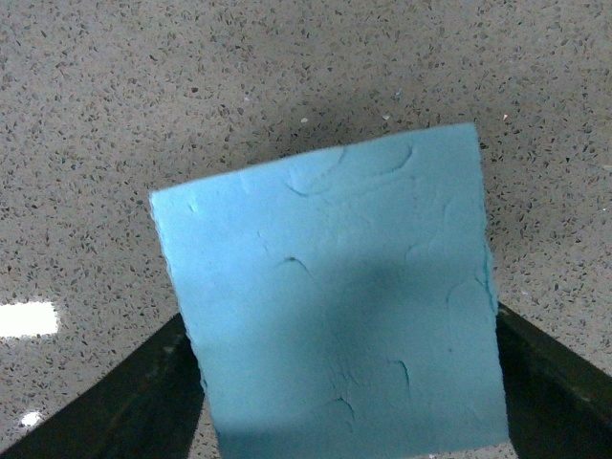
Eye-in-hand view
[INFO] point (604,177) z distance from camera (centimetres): 18
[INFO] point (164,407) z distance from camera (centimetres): 7
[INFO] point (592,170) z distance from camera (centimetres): 18
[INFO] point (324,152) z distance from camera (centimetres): 7
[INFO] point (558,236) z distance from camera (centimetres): 18
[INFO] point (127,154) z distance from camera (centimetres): 19
